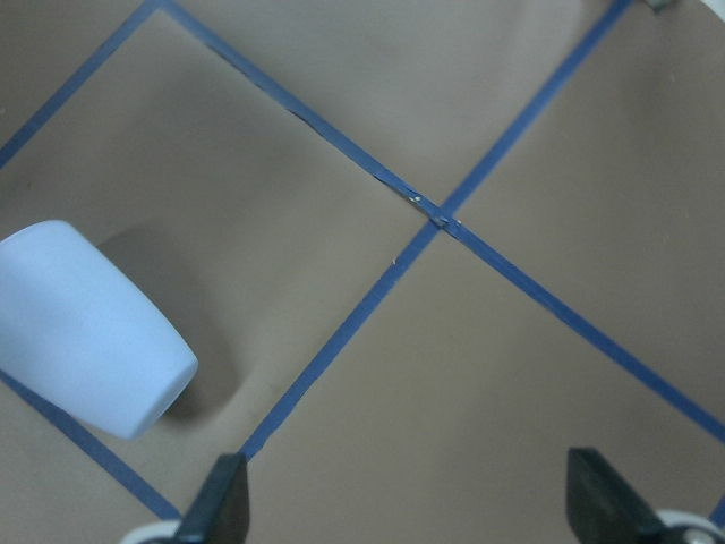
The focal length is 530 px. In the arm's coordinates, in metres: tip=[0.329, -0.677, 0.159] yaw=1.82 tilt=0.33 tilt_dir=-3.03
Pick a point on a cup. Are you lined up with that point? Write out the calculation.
Cup: at (86, 342)
Spot straight below the gripper: (376, 429)
Offset right in the picture ≈ -0.146 m
Offset up in the picture ≈ 0.047 m
Picture right, in the arm's axes = (cos(yaw), sin(yaw)) = (cos(1.82), sin(1.82)) = (-0.247, 0.969)
Picture up, in the arm's axes = (-sin(yaw), cos(yaw)) = (-0.969, -0.247)
Move = offset right · picture right + offset up · picture up = -0.146 · (-0.247, 0.969) + 0.047 · (-0.969, -0.247) = (-0.009, -0.153) m
New position = tip + move = (0.329, -0.677) + (-0.009, -0.153) = (0.320, -0.830) m
Length of the move = √((-0.009)² + (-0.153)²) = 0.153 m
Lined up (within 0.02 m)? 0.153 ≥ 0.02, so no
